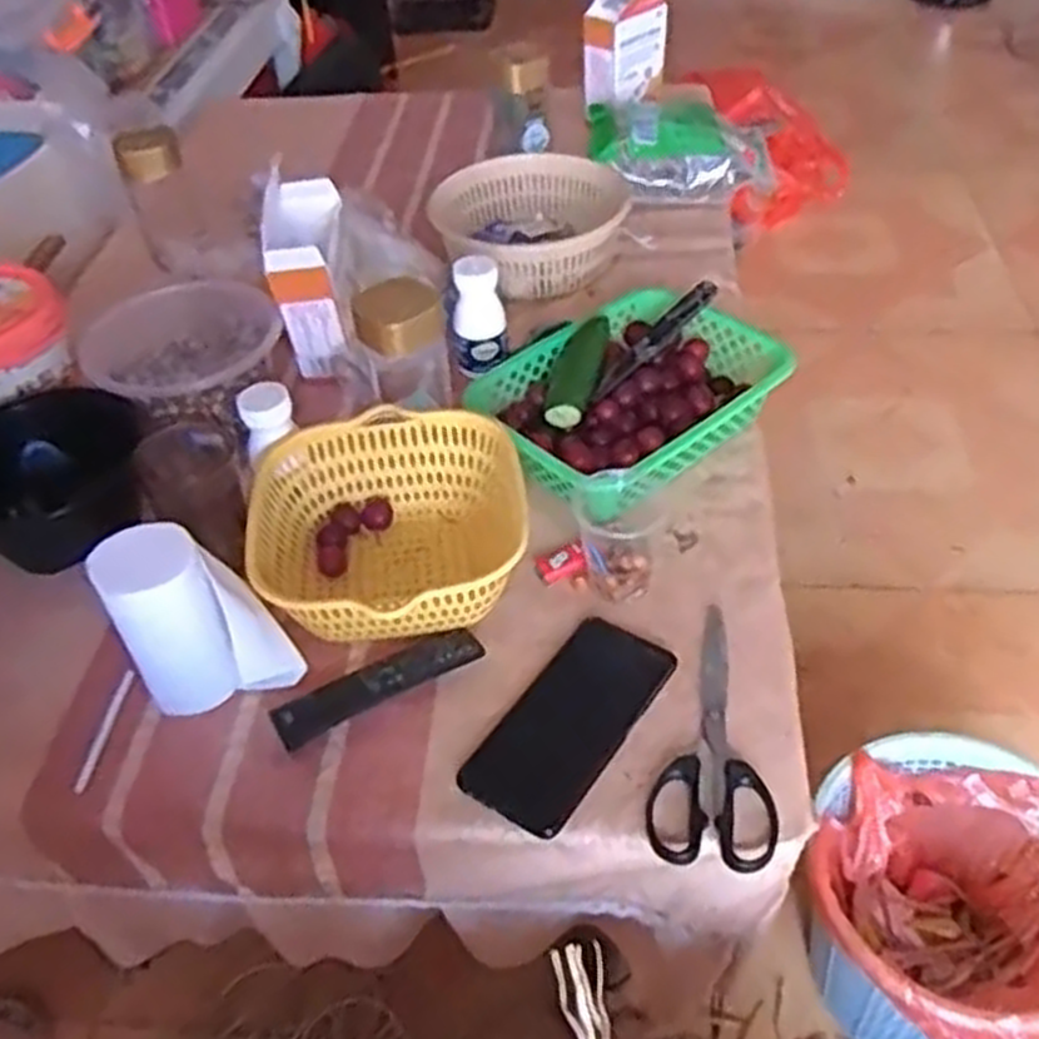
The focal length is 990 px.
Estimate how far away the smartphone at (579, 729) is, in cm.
66.0
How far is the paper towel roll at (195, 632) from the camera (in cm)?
65.7
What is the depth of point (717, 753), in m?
0.65
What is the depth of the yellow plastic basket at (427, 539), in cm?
75.3
